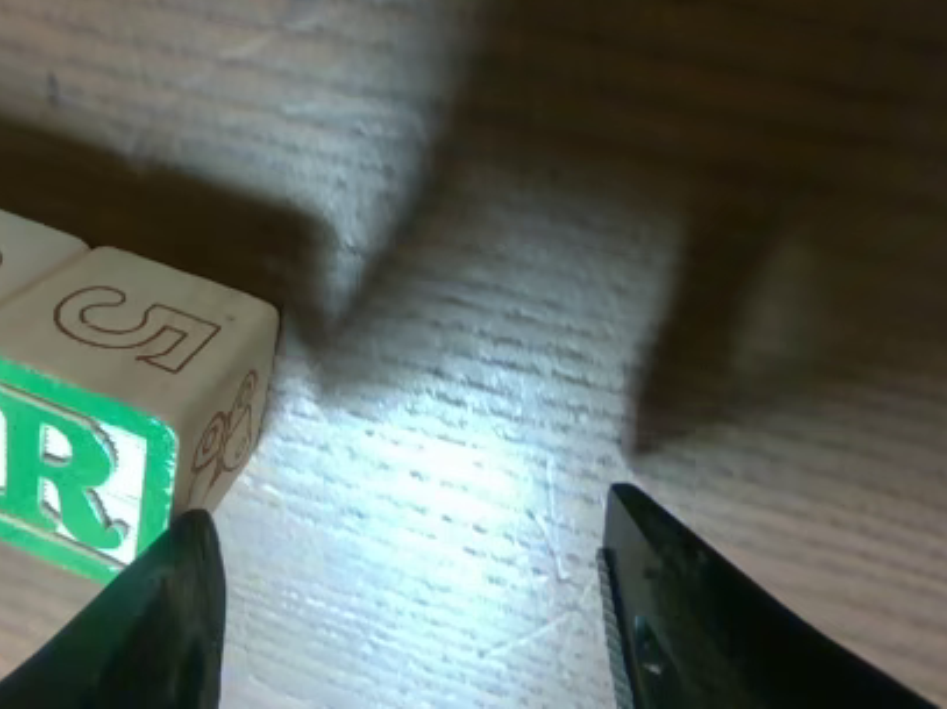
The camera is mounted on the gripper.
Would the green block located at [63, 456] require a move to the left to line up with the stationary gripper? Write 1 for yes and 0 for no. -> 0
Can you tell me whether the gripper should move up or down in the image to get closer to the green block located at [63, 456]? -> up
